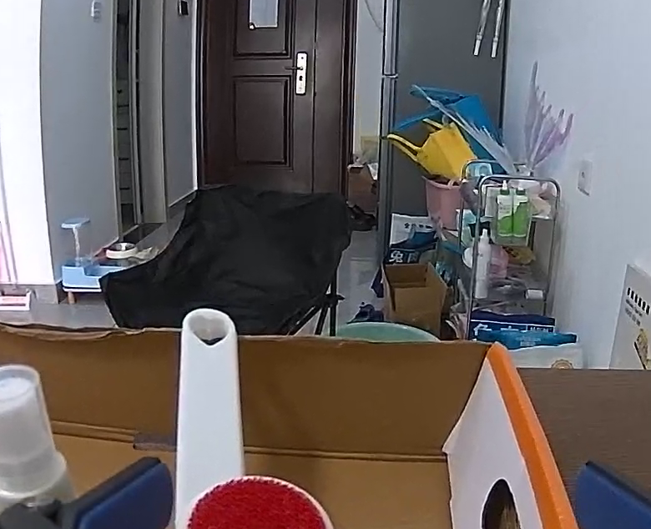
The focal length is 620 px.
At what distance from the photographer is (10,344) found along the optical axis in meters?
0.324

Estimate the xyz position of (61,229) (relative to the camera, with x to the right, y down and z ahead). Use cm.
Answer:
(-124.0, -18.3, 273.6)

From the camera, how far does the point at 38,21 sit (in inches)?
91.24

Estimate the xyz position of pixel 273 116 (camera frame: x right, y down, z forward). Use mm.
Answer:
(-400, -1115, 4591)

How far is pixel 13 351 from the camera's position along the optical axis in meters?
0.325

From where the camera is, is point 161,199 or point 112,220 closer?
point 112,220

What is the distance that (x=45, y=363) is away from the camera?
1.061ft

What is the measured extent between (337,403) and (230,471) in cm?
10.0

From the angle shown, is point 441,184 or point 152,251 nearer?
point 441,184

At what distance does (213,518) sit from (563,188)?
180.4 cm

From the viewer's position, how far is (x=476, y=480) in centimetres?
25.1

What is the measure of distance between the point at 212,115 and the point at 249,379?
4.544 metres

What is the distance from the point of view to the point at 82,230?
9.393 ft

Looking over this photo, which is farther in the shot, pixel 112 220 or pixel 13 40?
pixel 112 220

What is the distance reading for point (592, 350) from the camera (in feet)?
4.819

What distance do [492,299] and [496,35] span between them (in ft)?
4.669

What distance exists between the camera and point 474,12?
263.5 cm

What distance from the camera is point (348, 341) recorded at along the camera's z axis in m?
0.303

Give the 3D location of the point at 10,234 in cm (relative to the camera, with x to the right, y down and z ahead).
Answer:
(-144.4, -16.3, 259.1)

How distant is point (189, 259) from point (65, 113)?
60.99 inches

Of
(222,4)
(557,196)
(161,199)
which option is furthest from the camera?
(222,4)

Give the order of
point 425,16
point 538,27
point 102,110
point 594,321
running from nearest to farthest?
point 594,321 → point 538,27 → point 425,16 → point 102,110

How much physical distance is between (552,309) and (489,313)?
201 millimetres
